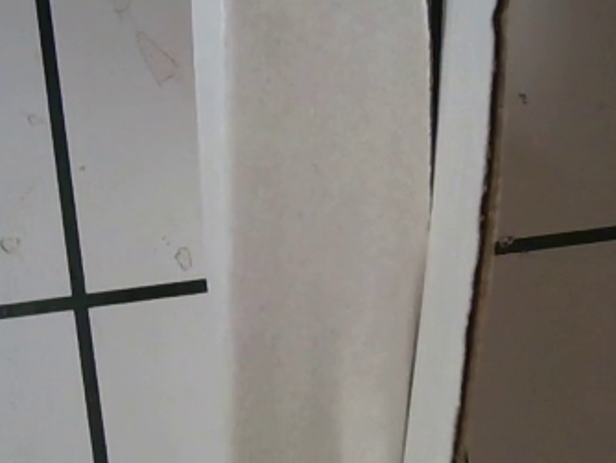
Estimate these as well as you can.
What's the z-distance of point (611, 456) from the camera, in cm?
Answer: About 20.4 cm from the camera.
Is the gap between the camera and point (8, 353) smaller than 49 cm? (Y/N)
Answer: Y.
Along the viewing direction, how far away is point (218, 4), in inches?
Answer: About 2.8 in.
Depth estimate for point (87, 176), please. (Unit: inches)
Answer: Estimated at 8.1 in.
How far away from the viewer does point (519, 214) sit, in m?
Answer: 0.210 m from the camera.
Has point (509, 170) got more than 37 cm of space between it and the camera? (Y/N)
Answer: N.
